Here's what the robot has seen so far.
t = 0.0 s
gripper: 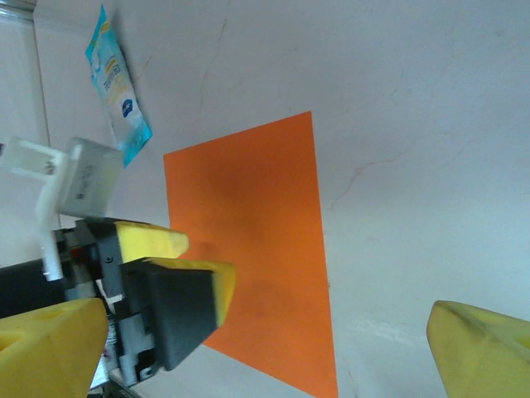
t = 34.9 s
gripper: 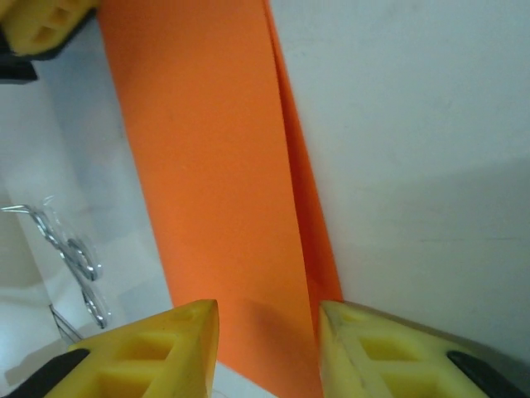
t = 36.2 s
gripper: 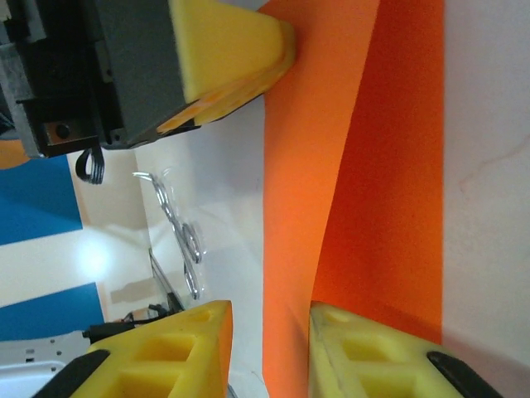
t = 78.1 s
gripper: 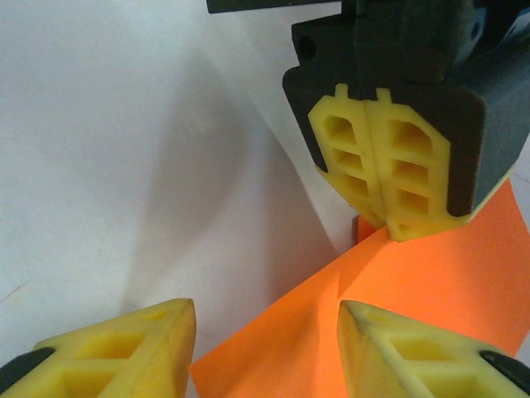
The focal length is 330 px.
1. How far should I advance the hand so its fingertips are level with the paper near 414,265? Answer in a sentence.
For the fingertips to be even with the paper near 414,265, the arm must advance 4.6 cm.
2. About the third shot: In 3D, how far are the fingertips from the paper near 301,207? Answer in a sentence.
The distance separating the paper near 301,207 from the fingertips is 5.9 cm.
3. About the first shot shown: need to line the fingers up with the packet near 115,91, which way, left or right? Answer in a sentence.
To center on the packet near 115,91, the arm must translate left.
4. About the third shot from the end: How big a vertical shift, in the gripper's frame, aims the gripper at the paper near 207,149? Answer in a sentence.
In the gripper frame, the vertical correction needed to align with the paper near 207,149 is 3.5 cm up.
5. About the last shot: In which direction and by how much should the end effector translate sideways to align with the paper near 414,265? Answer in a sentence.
The side-to-side move that centers the gripper on the paper near 414,265 is 6.5 cm right.
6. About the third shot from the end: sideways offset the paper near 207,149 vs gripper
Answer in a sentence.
Laterally, the paper near 207,149 lies away from the gripper tips by 2.2 cm left.
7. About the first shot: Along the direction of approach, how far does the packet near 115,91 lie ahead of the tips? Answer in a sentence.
The gripper's remaining advance to be level with the packet near 115,91 is 33.3 cm.
